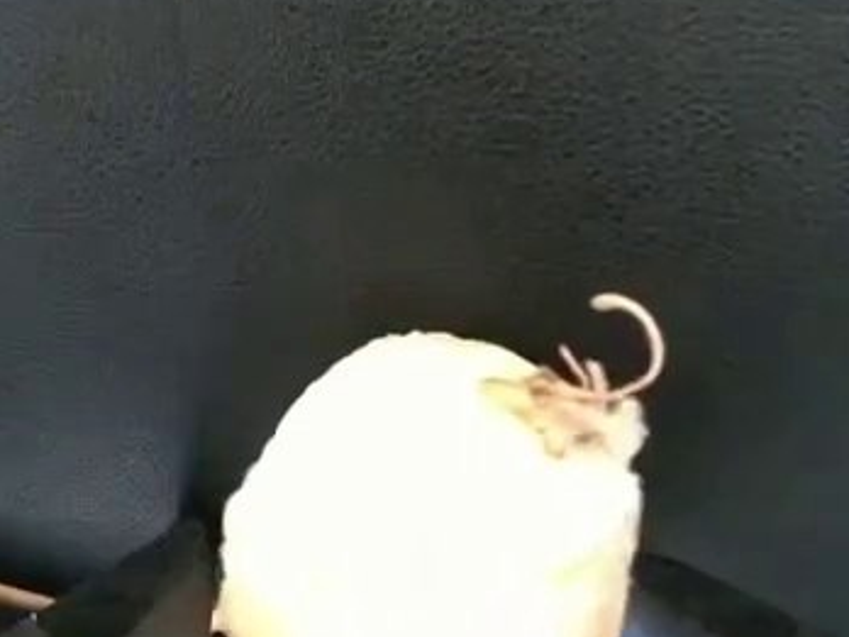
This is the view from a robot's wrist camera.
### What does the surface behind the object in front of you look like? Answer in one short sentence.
It is a dark, textured surface that looks like black leather.

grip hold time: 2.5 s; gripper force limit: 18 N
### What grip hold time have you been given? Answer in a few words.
2.5 s

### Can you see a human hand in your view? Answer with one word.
No

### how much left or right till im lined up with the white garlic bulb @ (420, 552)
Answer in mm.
For the white garlic bulb @ (420, 552): 1 mm right.

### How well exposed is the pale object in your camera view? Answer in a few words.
Badly overexposed, nearly pure white

